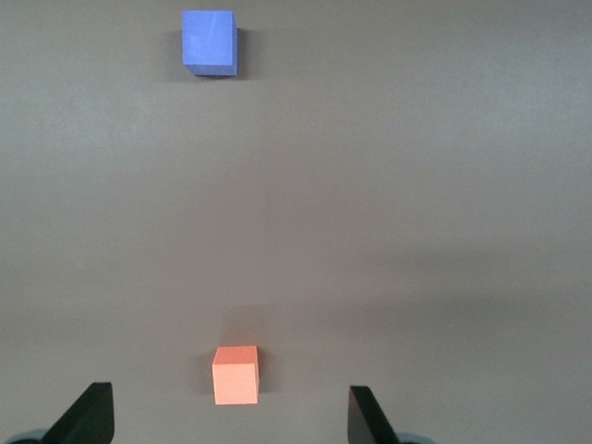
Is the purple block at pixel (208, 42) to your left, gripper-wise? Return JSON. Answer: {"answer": true}
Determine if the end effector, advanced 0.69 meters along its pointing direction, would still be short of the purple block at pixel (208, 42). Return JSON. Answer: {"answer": false}
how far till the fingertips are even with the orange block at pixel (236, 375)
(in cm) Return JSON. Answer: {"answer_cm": 38.8}
